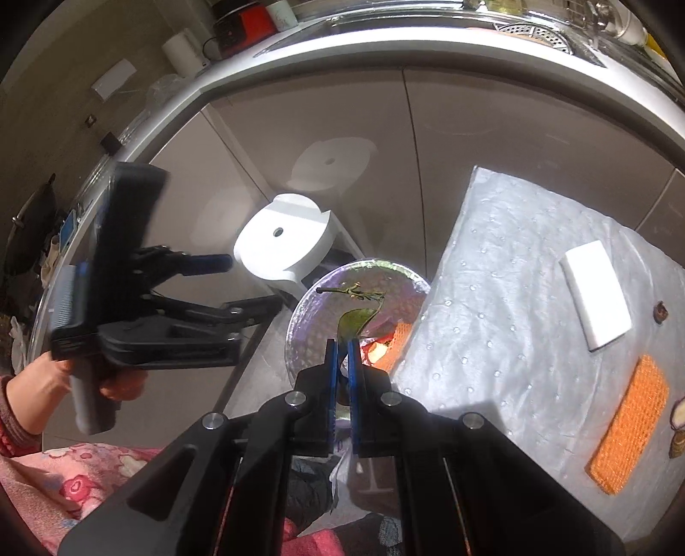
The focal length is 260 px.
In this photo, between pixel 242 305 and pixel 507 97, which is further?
pixel 507 97

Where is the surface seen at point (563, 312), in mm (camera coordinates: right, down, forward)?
(214, 31, 188)

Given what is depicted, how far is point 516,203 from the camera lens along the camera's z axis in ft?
0.829

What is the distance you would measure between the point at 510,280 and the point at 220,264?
28.7 centimetres

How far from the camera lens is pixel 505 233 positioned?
0.797 ft

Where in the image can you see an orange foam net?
(629, 424)

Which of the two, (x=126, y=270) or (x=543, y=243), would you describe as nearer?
(x=126, y=270)

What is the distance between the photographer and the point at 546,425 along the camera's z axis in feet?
0.499

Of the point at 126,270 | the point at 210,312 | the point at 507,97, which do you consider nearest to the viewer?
the point at 126,270

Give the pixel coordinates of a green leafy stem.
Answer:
(355,318)

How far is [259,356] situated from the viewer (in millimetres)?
1078

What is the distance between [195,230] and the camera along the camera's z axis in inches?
26.10

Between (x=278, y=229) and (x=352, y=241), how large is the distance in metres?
0.254

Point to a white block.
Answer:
(597, 301)

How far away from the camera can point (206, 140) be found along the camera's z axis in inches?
22.57

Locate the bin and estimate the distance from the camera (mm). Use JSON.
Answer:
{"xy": [308, 308], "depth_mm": 478}

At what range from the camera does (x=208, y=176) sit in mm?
628

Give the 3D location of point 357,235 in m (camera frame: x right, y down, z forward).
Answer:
(0.051, -0.154, 0.867)

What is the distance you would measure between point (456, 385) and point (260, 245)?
2.181ft

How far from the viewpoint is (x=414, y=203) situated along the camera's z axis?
570 millimetres

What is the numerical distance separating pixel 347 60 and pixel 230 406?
1.254m
